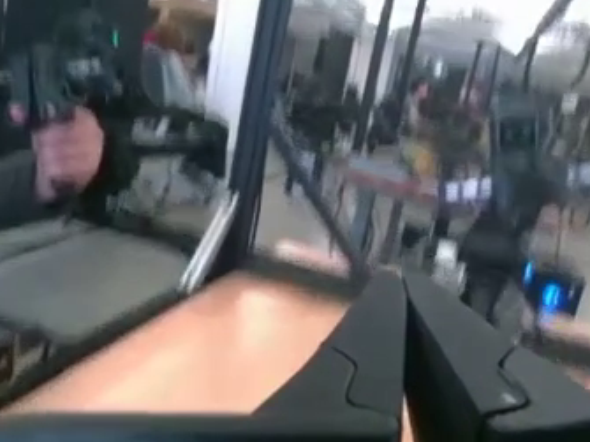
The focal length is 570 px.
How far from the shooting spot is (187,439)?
34mm

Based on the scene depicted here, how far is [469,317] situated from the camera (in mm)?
81

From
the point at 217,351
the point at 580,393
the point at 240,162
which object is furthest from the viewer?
the point at 240,162

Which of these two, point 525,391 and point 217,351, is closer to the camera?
point 525,391

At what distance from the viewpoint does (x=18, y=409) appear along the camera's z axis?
0.415 meters

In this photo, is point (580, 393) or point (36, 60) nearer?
point (580, 393)

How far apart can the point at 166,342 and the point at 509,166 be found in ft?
1.228

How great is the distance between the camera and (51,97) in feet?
1.704

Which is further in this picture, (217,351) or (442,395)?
(217,351)

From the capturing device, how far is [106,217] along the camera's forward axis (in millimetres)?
755

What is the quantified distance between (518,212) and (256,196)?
0.299 m

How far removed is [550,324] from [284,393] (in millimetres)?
636

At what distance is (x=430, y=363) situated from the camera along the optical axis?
7.7 centimetres

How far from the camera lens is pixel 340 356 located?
69mm

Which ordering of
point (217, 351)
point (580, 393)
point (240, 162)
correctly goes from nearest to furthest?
1. point (580, 393)
2. point (217, 351)
3. point (240, 162)

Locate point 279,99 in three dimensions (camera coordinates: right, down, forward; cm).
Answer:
(-1.6, -13.9, 64.7)

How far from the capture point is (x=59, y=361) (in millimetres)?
460

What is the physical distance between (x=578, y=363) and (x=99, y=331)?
18.54 inches

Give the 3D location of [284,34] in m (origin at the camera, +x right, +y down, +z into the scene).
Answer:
(-0.010, -0.209, 0.631)

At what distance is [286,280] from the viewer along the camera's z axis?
2.226 feet

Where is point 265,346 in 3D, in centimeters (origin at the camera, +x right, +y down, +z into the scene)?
(-2.6, 11.6, 53.7)

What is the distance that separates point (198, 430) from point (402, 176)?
1.335m

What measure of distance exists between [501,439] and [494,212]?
566mm
